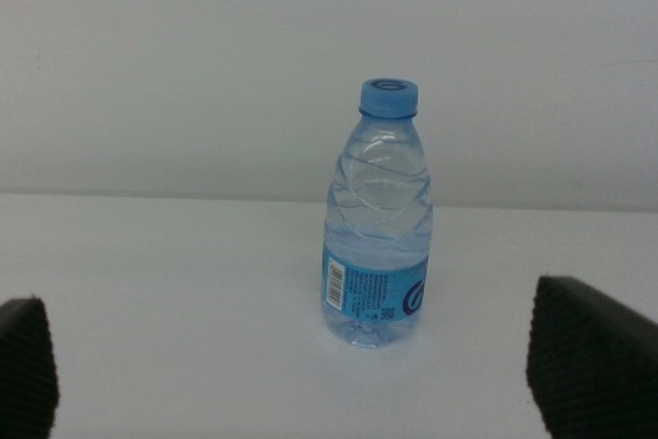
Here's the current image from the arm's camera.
<question>Side of the bottle with respect to the end effector: left or right?</question>
<answer>right</answer>
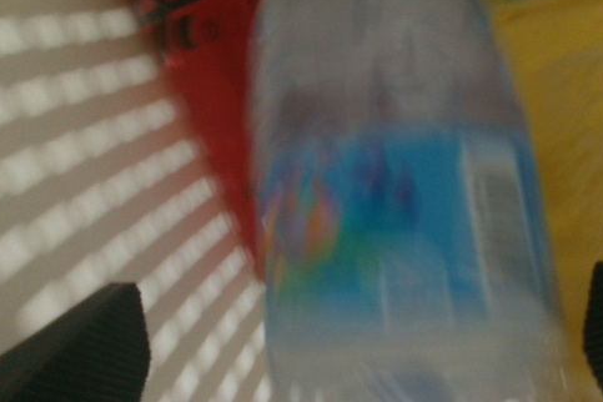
<question>Side of the white perforated dustbin at (53, 140) with respect to the end effector: left or right?</question>
<answer>left</answer>
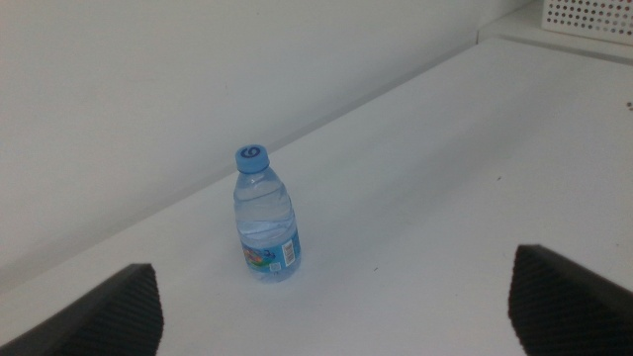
<question>Side of the bottle with respect to the end effector: left or right?</question>
<answer>left</answer>
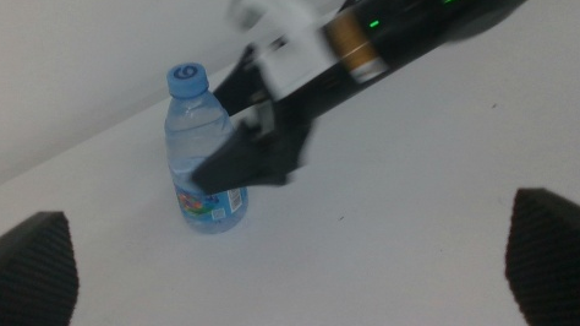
<question>Side of the bottle at (197, 135) with respect to the end effector: left or right?</question>
<answer>left</answer>
